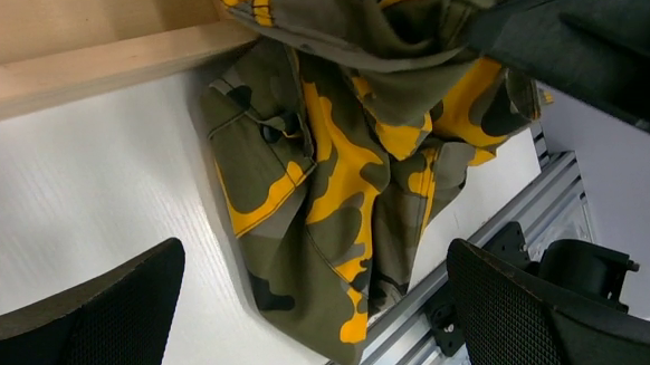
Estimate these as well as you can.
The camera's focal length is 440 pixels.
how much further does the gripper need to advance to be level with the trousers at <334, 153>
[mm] 147 millimetres.
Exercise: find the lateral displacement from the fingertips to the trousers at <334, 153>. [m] Right: 0.012 metres.
